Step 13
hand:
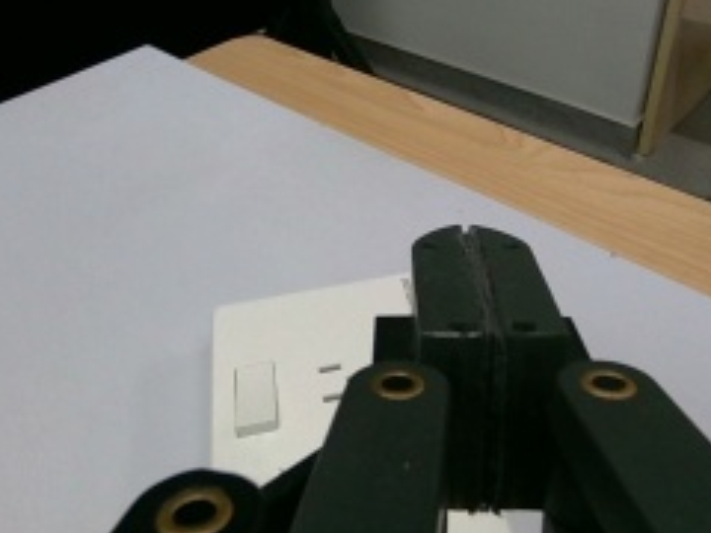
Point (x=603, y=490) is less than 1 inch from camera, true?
no

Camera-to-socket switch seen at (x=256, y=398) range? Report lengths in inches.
8.9 inches

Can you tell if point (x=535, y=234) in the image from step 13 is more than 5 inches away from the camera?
yes

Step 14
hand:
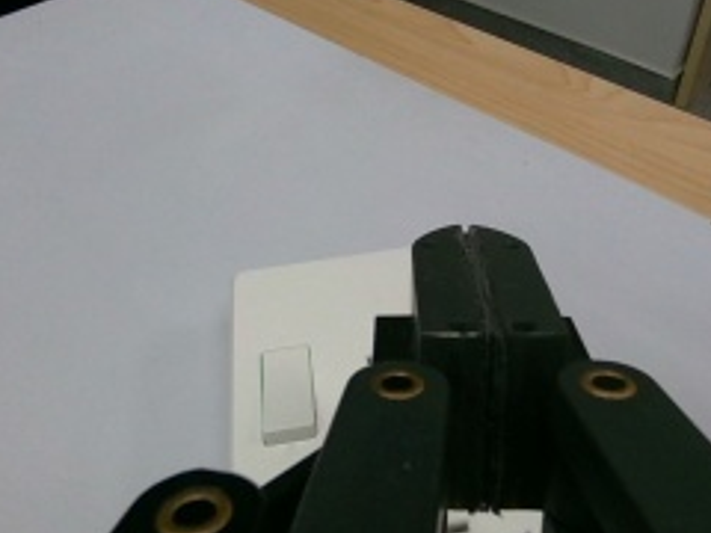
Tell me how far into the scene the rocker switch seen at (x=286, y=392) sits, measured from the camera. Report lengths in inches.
7.0 inches

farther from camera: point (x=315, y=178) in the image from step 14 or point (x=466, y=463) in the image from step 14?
point (x=315, y=178) in the image from step 14

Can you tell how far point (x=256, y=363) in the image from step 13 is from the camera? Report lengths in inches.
9.4 inches

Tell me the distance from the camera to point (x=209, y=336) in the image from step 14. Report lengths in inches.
8.9 inches

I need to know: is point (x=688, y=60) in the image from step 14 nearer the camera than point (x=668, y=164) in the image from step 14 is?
no

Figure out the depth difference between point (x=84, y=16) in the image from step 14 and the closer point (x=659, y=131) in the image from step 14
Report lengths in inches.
3.7 inches

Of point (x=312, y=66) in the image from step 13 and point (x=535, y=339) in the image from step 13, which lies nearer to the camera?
point (x=535, y=339) in the image from step 13

